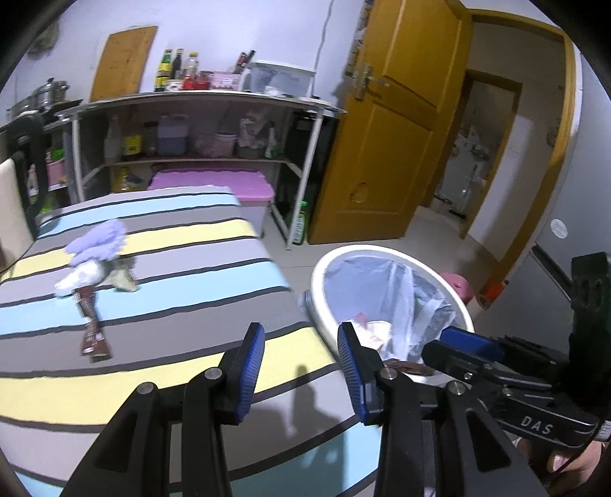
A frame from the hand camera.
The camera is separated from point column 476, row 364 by 4.2 inches.
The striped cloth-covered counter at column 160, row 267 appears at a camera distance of 9.4 inches.
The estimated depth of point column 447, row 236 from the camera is 81.9 inches.
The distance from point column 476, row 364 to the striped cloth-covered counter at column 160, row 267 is 12.1 inches.
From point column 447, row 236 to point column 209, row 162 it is 88.1 inches.
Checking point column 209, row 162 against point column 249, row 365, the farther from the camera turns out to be point column 209, row 162.
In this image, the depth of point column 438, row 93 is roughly 35.7 inches.
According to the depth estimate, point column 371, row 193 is 48.8 inches from the camera.
